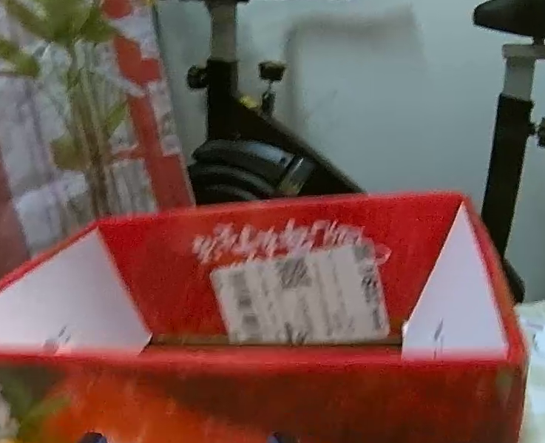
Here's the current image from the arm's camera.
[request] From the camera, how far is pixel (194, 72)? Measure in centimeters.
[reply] Roughly 114.8 centimetres from the viewpoint.
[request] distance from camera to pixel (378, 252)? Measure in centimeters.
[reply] 40.3 centimetres from the camera.
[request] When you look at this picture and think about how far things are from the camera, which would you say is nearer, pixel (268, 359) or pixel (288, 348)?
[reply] The closer one is pixel (268, 359).
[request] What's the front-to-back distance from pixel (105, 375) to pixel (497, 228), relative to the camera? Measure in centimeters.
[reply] Looks like 72.6 centimetres.
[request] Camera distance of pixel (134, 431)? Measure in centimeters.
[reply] That's 21.9 centimetres.
